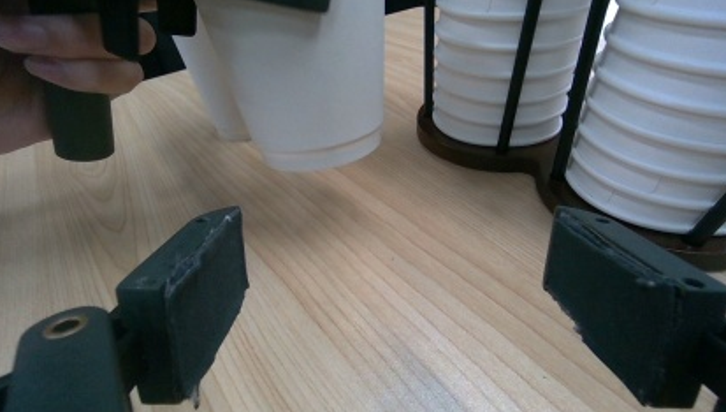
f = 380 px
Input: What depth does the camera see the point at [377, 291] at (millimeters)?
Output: 174 millimeters
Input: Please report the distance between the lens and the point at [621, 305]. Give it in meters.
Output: 0.07 meters
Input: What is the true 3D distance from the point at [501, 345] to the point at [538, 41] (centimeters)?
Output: 15 centimeters
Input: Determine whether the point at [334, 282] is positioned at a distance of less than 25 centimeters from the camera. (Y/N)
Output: Y
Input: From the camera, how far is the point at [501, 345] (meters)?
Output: 0.15 meters
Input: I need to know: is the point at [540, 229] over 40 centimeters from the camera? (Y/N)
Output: N
